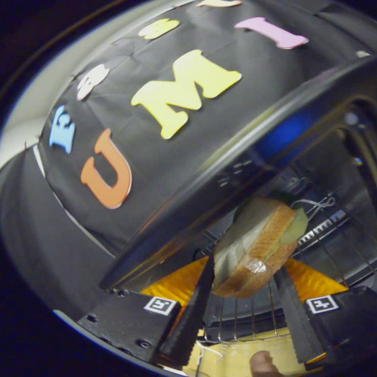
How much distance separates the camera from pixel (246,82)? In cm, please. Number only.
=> 40.9
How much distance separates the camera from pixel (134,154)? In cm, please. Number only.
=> 58.2
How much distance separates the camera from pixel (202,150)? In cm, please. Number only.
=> 50.4
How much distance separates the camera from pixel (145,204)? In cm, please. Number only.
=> 60.3
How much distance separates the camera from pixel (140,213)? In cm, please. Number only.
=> 62.0
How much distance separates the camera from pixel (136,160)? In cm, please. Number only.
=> 58.4
